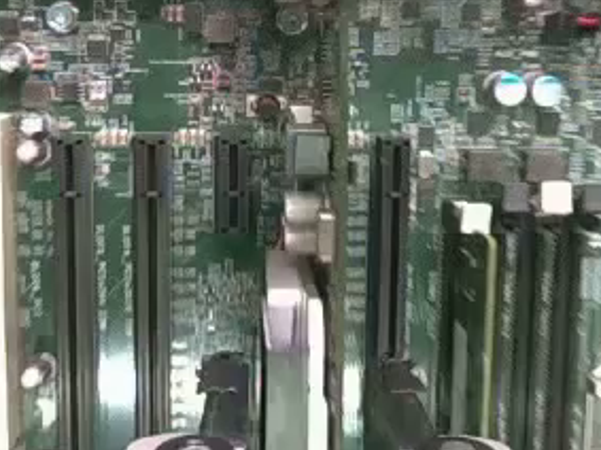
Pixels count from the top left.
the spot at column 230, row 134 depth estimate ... 21.6 cm.
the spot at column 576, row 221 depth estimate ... 21.7 cm.
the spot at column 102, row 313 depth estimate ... 22.2 cm.
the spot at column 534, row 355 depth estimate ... 23.3 cm.
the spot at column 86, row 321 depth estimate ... 22.1 cm.
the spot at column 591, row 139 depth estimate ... 22.5 cm.
